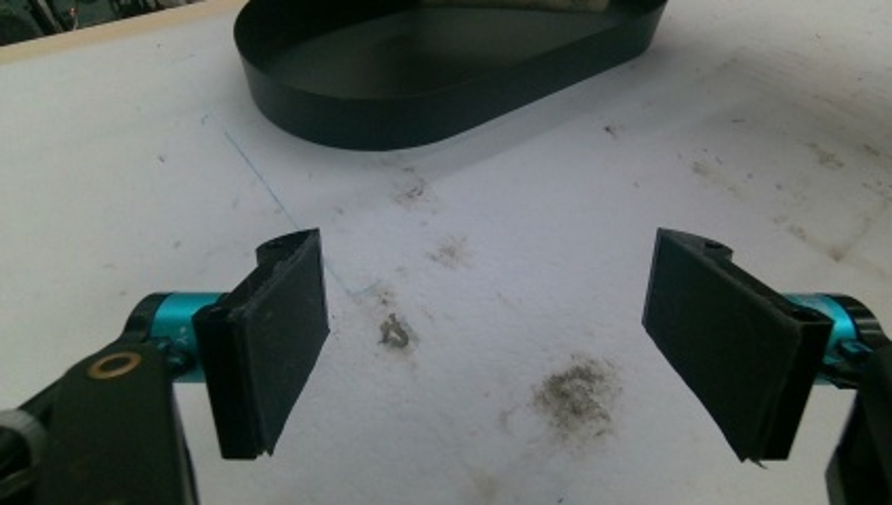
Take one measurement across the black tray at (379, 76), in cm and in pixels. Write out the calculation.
True size: about 20.0 cm
Opposite edges: (247, 74), (592, 74)
Size in the image = 592 - 247 = 345 px
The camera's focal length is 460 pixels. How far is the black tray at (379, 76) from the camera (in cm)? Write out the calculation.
Depth = focal length * true size / size in the image = 460 * 20.0 / 345 = 26.7 cm
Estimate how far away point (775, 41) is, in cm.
33.7
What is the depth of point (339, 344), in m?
0.17
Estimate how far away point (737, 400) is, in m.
0.08
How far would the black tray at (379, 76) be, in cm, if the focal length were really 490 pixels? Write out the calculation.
Depth = focal length * true size / size in the image = 490 * 20.0 / 345 = 28.4 cm
